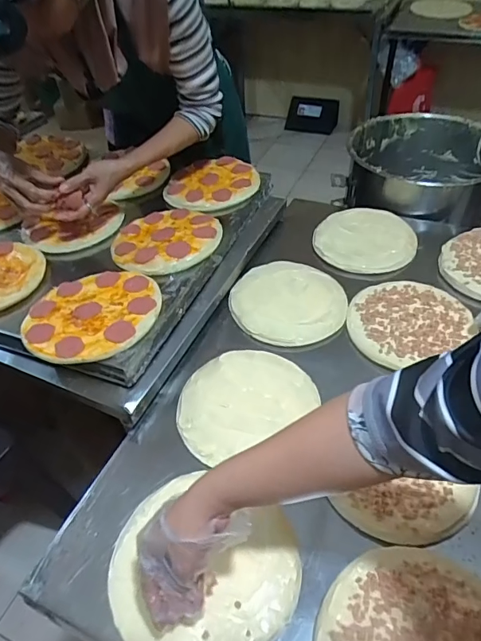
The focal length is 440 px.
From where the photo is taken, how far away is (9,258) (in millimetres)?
799

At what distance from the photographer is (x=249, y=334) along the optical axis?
2.446 ft

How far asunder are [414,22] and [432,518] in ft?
7.434

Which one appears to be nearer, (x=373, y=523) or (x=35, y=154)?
(x=373, y=523)

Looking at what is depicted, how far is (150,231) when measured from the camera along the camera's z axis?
2.671ft

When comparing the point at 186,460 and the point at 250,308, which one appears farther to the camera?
the point at 250,308

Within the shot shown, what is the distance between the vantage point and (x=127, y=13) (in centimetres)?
71.9

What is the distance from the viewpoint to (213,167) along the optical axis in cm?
97.7

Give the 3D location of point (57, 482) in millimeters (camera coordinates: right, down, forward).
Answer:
(-436, 387, 1062)

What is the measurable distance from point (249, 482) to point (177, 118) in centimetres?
70.6

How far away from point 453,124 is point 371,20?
4.379 feet

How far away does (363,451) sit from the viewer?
34.9 cm

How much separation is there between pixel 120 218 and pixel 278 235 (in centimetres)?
34.8

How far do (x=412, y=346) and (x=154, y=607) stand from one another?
509 millimetres

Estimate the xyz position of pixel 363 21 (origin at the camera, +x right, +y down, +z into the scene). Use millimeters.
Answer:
(579, -1412, 2094)

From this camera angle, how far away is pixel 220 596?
46.1 cm

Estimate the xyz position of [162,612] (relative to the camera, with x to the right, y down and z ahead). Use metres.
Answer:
(-0.071, 0.267, 0.406)

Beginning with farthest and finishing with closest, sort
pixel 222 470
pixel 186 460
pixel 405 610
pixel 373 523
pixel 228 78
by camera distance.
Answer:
1. pixel 228 78
2. pixel 186 460
3. pixel 373 523
4. pixel 405 610
5. pixel 222 470

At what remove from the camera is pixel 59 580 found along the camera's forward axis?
0.498 metres

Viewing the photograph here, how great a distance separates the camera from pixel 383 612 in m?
0.450

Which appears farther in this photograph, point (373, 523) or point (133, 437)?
point (133, 437)

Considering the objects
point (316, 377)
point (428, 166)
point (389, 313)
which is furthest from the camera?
point (428, 166)

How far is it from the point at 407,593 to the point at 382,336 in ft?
1.218
